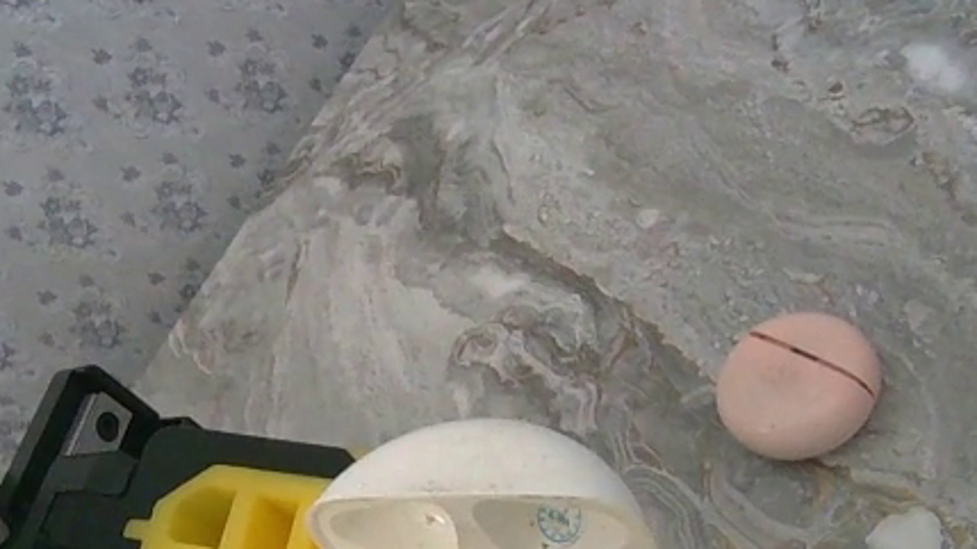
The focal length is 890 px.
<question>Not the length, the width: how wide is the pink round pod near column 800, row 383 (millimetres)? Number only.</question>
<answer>50</answer>
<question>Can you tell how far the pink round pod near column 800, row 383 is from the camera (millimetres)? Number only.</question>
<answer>279</answer>
